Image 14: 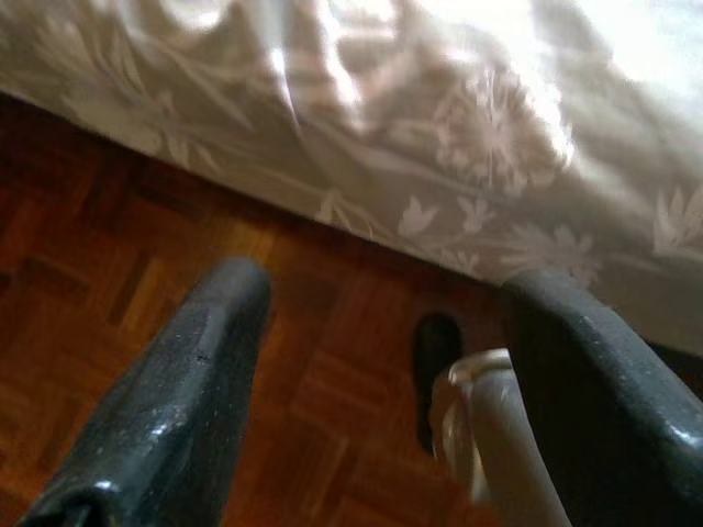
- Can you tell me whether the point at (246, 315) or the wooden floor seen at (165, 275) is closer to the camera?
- the point at (246, 315)
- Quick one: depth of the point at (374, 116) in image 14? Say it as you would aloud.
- twelve inches
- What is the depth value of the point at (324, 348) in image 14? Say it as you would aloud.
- twenty-seven inches
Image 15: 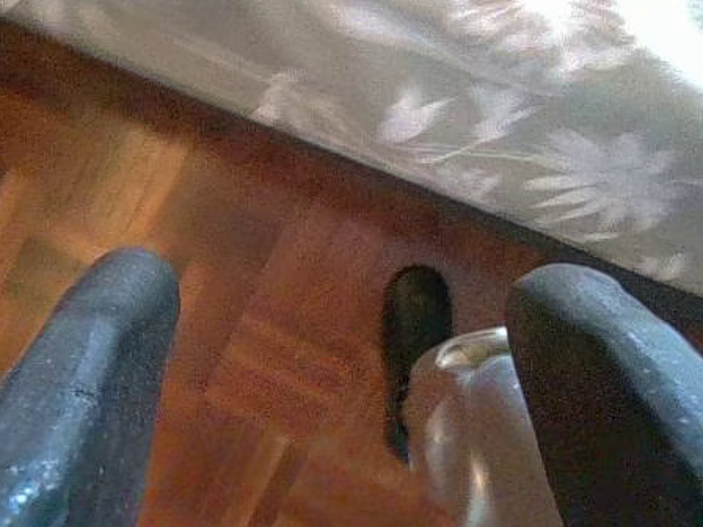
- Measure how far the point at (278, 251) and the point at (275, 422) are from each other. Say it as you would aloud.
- seven inches
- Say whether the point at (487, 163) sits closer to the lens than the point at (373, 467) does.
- yep
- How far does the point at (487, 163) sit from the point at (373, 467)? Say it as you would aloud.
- sixteen inches
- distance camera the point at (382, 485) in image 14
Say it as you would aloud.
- twenty-six inches
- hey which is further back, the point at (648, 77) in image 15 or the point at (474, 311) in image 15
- the point at (474, 311) in image 15
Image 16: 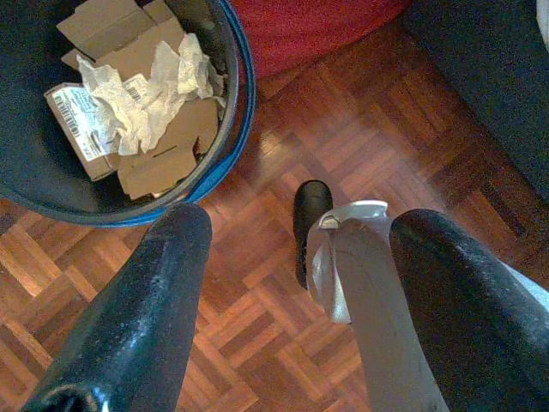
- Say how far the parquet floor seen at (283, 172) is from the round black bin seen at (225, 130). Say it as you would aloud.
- eleven inches
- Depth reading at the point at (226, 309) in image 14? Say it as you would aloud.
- three inches
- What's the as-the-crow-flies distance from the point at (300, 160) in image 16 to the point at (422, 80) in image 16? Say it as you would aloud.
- ten inches
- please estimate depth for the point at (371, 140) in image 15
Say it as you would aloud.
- sixteen inches
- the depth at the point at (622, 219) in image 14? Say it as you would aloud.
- eleven inches
